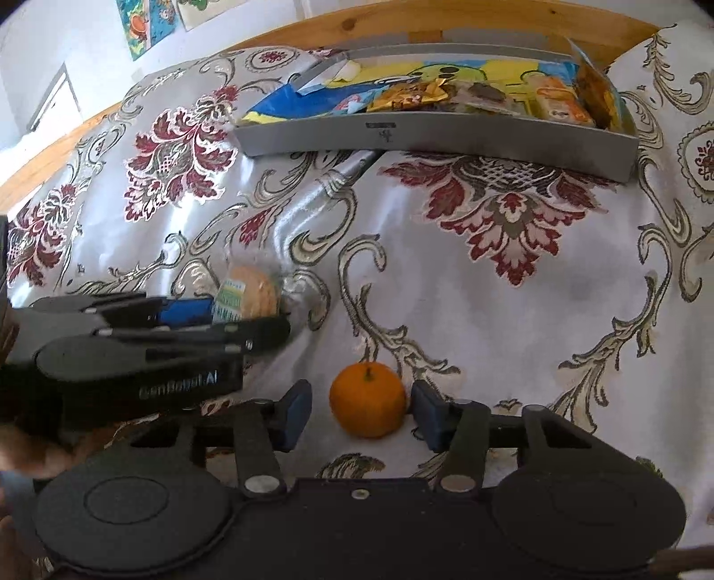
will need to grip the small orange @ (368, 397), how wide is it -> About 3.4 cm.
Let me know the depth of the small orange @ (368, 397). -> About 13.6 cm.
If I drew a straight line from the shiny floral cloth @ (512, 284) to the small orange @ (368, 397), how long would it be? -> About 10.4 cm.
